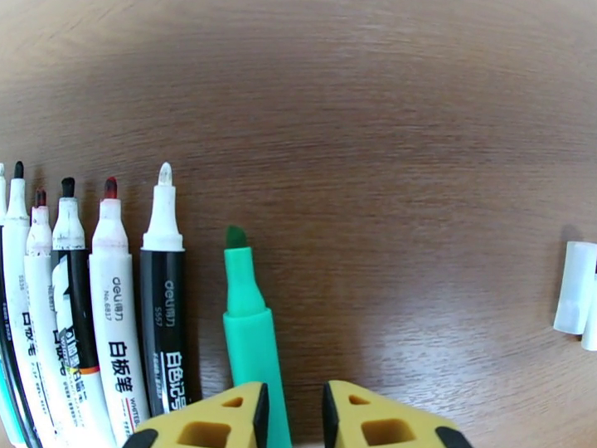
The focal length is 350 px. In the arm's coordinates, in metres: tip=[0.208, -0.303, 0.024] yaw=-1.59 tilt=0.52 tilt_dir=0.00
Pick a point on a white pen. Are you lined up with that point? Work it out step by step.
White pen: at (70, 288)
Spot straight below the gripper: (306, 369)
Offset right in the picture: about -0.078 m
Offset up in the picture: about 0.026 m
Picture right, in the arm's axes = (cos(yaw), sin(yaw)) = (cos(-1.59), sin(-1.59)) = (-0.019, -1.000)
Picture up, in the arm's axes = (-sin(yaw), cos(yaw)) = (1.000, -0.019)
Move = offset right * picture right + offset up * picture up = -0.078 * (-0.019, -1.000) + 0.026 * (1.000, -0.019) = (0.027, 0.078) m
Goal = tip + move = (0.208, -0.303) + (0.027, 0.078) = (0.235, -0.225) m
Distance to move = sqrt(0.027^2 + 0.078^2) = 0.083 m
Lined up (within 0.02 m)? 0.083 >= 0.02, so no
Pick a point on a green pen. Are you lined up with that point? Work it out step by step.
Green pen: at (248, 317)
Spot straight below the gripper: (306, 369)
Offset right in the picture: about -0.016 m
Offset up in the picture: about 0.021 m
Picture right, in the arm's axes = (cos(yaw), sin(yaw)) = (cos(-1.59), sin(-1.59)) = (-0.019, -1.000)
Picture up, in the arm's axes = (-sin(yaw), cos(yaw)) = (1.000, -0.019)
Move = offset right * picture right + offset up * picture up = -0.016 * (-0.019, -1.000) + 0.021 * (1.000, -0.019) = (0.021, 0.016) m
Goal = tip + move = (0.208, -0.303) + (0.021, 0.016) = (0.229, -0.287) m
Distance to move = sqrt(0.021^2 + 0.016^2) = 0.026 m
Lined up (within 0.02 m)? 0.026 >= 0.02, so no
